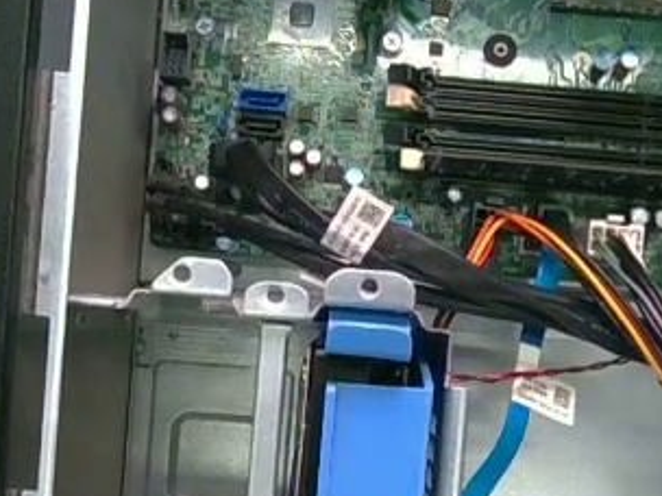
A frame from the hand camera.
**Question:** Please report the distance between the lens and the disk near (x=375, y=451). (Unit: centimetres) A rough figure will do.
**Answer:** 17 cm

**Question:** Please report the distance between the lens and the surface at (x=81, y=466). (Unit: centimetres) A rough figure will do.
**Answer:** 26 cm

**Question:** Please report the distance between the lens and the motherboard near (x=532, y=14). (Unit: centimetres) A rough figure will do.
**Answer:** 32 cm

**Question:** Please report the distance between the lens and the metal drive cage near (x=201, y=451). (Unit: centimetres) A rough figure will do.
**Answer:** 32 cm

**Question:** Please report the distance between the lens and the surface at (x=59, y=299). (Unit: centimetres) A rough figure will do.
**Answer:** 16 cm

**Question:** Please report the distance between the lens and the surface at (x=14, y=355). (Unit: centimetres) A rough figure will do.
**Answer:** 16 cm

